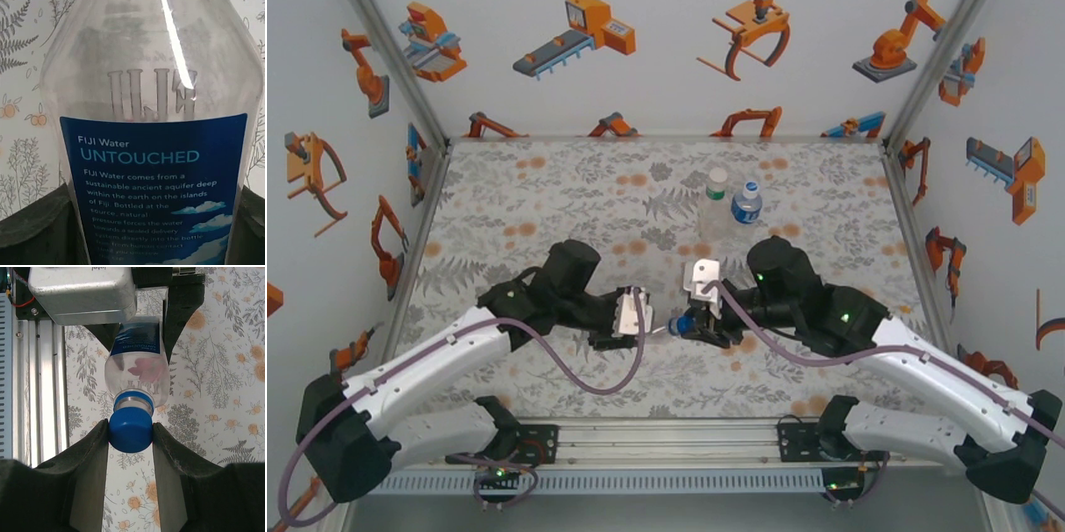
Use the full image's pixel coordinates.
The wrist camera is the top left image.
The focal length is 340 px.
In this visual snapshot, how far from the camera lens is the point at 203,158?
75 mm

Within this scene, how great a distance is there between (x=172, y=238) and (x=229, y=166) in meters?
0.026

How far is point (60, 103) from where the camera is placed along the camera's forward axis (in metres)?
0.076

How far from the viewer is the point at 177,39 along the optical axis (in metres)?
0.071

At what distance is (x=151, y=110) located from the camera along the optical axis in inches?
2.78

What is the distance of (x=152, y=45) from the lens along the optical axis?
0.071 meters

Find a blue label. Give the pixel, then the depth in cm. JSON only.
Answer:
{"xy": [156, 202], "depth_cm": 8.2}

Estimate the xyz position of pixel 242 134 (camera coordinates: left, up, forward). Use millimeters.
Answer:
(-25, 0, 75)

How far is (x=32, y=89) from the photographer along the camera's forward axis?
336mm

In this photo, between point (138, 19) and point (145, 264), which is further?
point (145, 264)

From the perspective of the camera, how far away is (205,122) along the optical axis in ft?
0.232

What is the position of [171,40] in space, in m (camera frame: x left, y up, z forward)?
(-0.008, 0.019, 0.071)

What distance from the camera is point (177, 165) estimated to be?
0.076m

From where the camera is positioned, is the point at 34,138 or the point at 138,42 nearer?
the point at 138,42

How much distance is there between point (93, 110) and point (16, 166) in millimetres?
286

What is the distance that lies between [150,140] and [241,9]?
9.85 inches

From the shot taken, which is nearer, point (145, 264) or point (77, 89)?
point (77, 89)

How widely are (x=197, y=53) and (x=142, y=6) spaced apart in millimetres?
15
